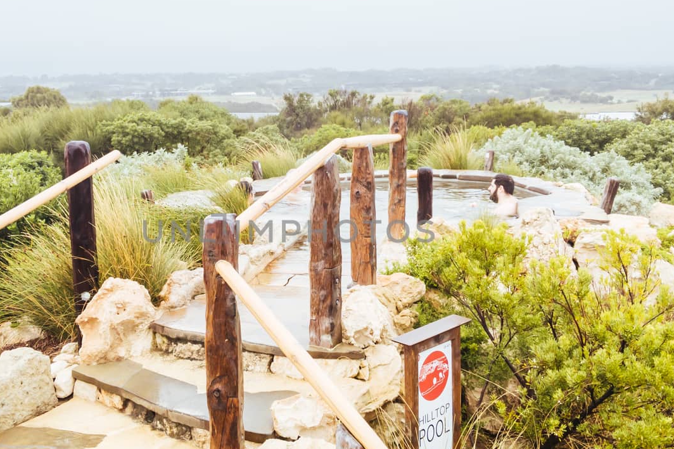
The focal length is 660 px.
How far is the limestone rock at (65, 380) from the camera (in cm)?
424.2
